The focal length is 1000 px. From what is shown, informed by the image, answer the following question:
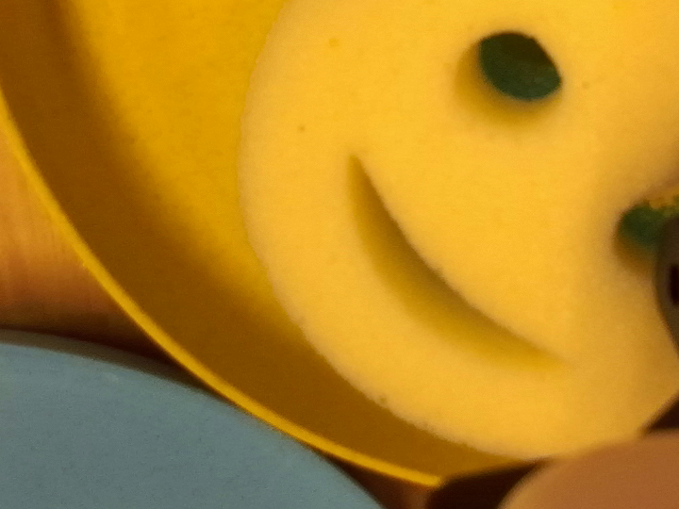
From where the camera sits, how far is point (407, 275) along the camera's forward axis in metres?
0.166

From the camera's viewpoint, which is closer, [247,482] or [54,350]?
[54,350]

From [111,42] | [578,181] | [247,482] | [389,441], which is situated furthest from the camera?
[247,482]

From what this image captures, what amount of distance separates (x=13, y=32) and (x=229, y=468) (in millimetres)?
113

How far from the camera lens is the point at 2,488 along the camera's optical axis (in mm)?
237

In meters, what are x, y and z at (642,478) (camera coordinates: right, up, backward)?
(0.023, -0.017, -0.075)

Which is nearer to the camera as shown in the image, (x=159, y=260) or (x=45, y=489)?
(x=159, y=260)

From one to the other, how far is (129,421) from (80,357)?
3.5 centimetres

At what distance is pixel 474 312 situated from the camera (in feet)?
0.554

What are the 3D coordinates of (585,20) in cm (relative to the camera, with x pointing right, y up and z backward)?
(3.6, 3.4, -14.3)

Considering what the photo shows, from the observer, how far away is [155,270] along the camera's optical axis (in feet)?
0.660

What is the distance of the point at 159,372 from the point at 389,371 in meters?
0.060

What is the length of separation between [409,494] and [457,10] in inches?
5.58

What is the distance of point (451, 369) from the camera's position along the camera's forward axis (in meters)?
0.166

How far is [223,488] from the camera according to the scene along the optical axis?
9.49 inches

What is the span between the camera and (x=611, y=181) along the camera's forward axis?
151 mm

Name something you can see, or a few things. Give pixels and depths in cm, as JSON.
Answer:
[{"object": "smiling sponge", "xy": [484, 181], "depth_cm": 15.4}]

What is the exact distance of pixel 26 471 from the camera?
0.235 m
